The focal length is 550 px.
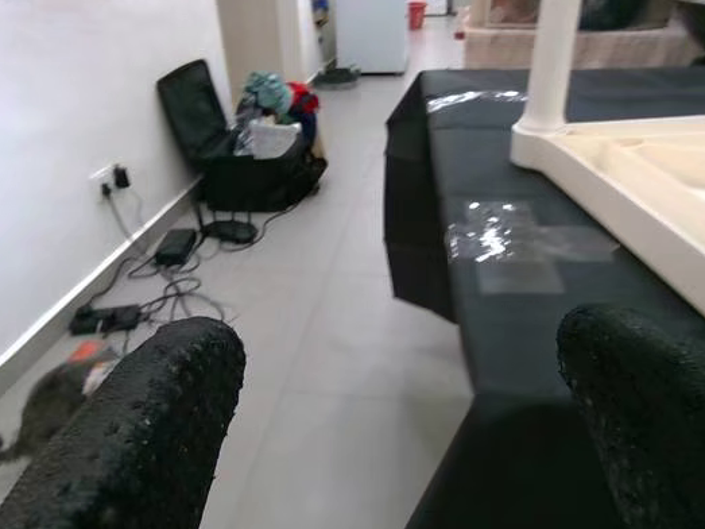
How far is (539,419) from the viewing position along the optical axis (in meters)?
0.28

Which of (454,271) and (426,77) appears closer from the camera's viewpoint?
(454,271)

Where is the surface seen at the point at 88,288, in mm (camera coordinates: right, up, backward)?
(-742, -67, -1556)

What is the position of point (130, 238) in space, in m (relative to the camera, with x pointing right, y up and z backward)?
(-0.698, 0.082, -1.744)

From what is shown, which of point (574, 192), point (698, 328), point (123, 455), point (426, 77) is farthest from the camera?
point (426, 77)

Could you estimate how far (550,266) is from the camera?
0.40 metres

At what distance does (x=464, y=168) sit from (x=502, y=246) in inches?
6.91

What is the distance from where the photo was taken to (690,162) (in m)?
0.48

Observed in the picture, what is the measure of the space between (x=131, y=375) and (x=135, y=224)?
182.6cm

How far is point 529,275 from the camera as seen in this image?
38.9 cm

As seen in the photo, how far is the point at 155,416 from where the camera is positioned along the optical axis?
0.229ft

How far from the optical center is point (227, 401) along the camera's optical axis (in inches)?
3.66

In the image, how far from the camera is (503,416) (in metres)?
0.28

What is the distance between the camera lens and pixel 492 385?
0.29 metres

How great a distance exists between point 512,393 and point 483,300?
3.57 inches

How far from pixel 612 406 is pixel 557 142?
18.50 inches

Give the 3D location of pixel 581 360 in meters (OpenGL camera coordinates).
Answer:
(0.039, -0.017, -0.093)

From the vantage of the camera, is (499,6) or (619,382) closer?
(619,382)

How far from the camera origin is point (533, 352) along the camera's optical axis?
0.31 m

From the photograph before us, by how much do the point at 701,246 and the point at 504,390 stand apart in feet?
0.53

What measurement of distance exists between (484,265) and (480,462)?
0.16 m

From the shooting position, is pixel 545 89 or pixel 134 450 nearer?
pixel 134 450

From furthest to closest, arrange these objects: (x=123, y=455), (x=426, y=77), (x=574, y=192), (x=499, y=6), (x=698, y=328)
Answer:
(x=499, y=6) → (x=426, y=77) → (x=574, y=192) → (x=698, y=328) → (x=123, y=455)
